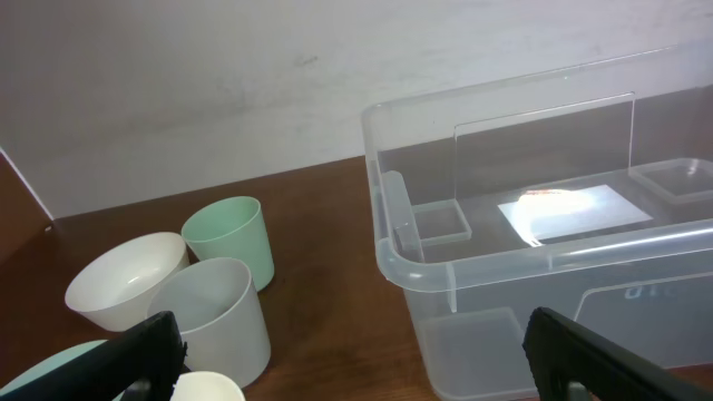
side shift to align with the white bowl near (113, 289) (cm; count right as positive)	-27.2
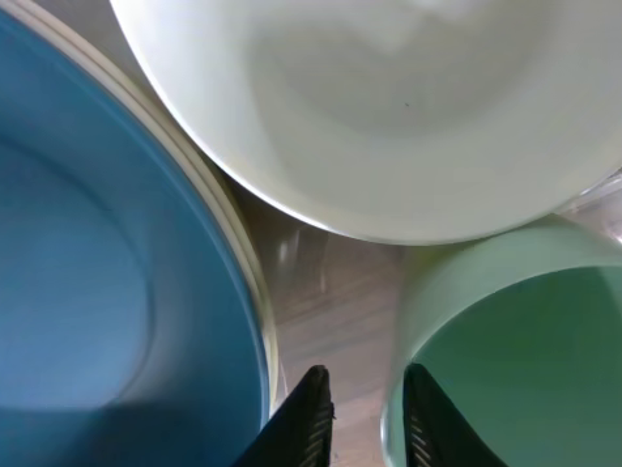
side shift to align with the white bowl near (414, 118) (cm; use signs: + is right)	1.4
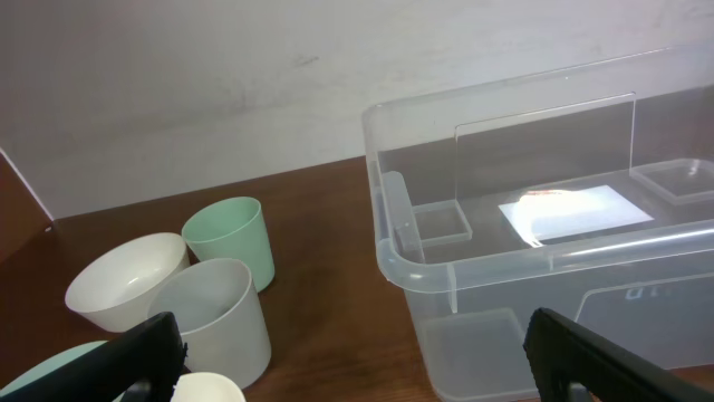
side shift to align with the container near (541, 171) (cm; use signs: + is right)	21.3
